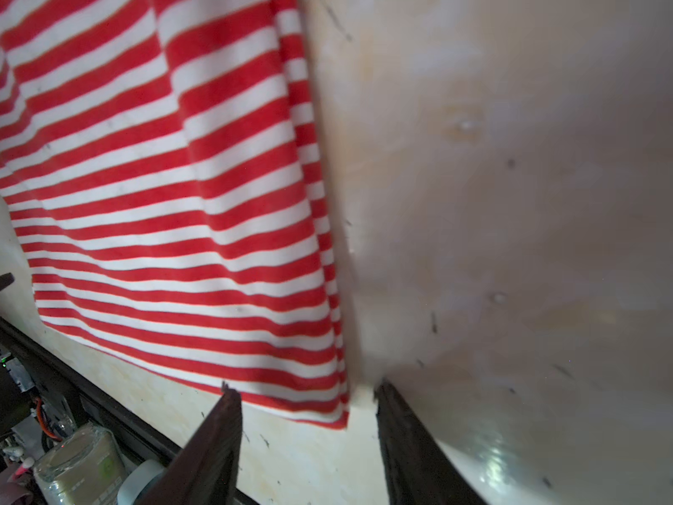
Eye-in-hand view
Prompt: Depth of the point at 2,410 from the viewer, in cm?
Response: Looks like 24.3 centimetres.

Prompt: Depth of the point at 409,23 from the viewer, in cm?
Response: Looks like 6.1 centimetres.

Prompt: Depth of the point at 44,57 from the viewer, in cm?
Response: Looks like 8.6 centimetres.

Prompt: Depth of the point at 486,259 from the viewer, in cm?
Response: Looks like 7.2 centimetres.

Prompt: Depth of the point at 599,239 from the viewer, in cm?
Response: Looks like 6.3 centimetres.

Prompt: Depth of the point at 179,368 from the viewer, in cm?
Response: Looks like 13.1 centimetres.

